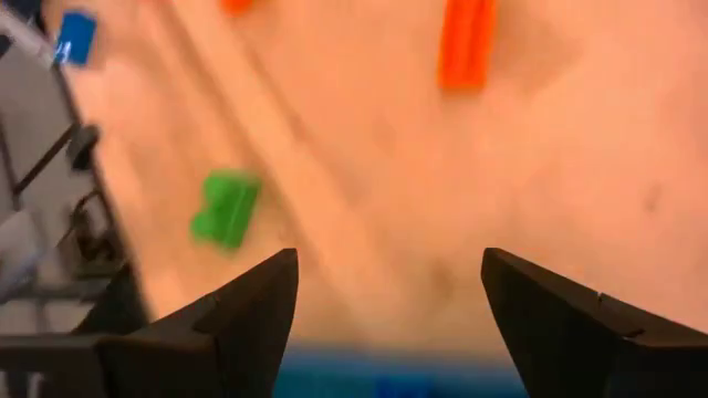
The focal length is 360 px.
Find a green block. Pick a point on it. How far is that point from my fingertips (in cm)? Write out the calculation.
Where the fingertips would meet: at (390, 261), depth ≈ 10.9 cm
Green block: at (232, 187), depth ≈ 30.0 cm
Forward = object depth − fingertip depth = 30.0 − 10.9 = 19.1 cm
Right of the fingertips ≈ -11.4 cm
Down from the fingertips ≈ -3.0 cm
Total distance = √(forward² + right² + down²) = √(19.1² + (-11.4)² + (-3.0)²) = 22.4 cm
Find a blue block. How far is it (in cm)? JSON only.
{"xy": [77, 33], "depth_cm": 43.5}
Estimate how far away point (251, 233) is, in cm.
31.6
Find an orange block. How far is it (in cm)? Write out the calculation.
Pixel: (454, 73)
Edges: (442, 40), (491, 47)
Apparent size = √((491 − 442)² + (47 − 40)²) = 49 px
Actual size ≈ 3.3 cm
Distance = focal length × actual size / apparent size = 360 × 3.3 / 49 = 24.2 cm
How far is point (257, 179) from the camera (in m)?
0.321
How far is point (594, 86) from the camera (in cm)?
21.8
